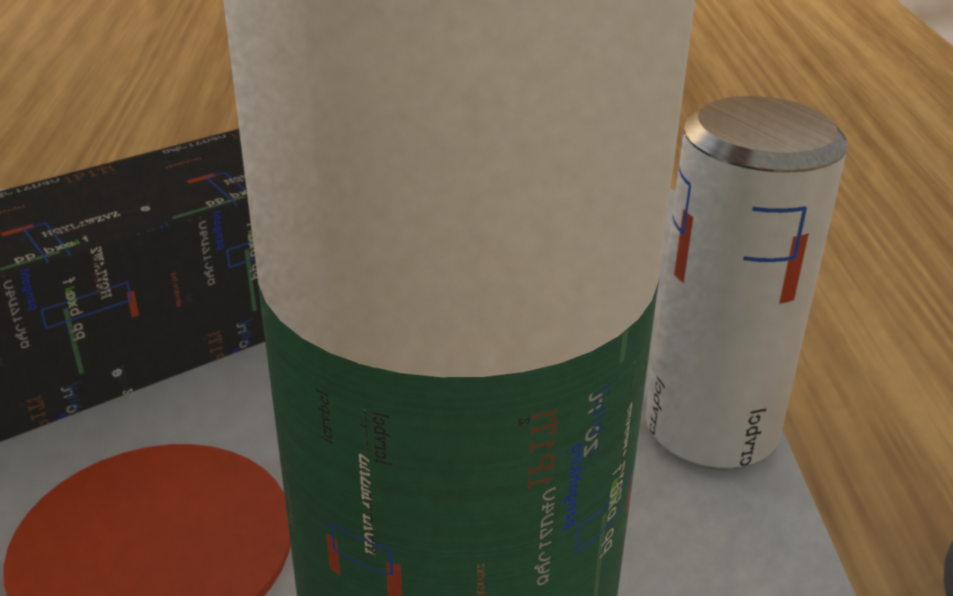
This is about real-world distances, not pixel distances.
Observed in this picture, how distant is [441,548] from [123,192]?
268 millimetres

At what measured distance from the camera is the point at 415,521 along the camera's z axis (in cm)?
21.5

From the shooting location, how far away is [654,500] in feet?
1.258

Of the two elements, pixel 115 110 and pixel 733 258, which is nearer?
pixel 733 258

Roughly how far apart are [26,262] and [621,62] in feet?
0.936

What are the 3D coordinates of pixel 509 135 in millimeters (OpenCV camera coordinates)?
(5, -26, 167)

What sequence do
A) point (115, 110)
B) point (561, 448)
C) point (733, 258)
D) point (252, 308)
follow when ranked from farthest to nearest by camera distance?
point (115, 110) > point (252, 308) > point (733, 258) > point (561, 448)

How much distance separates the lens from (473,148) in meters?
0.167

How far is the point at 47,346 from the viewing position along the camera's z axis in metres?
0.398

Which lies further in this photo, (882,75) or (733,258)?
(882,75)

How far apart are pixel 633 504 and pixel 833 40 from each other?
1.801ft

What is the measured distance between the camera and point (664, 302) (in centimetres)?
37.9

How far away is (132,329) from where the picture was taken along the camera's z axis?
1.370ft

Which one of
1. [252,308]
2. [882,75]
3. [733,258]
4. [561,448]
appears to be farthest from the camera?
[882,75]

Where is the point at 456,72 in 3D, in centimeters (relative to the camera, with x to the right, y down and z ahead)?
(-0.3, -3.5, 16.0)

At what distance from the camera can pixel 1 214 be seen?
41.0cm

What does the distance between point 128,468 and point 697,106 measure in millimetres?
455

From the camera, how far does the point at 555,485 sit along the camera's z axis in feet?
0.705

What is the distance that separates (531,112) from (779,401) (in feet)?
0.819

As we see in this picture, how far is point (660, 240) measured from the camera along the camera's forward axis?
8.25 inches

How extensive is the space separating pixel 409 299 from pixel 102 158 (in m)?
0.488

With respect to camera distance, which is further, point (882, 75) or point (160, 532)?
point (882, 75)

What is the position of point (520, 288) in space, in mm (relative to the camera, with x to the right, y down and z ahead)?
(8, -2, 184)
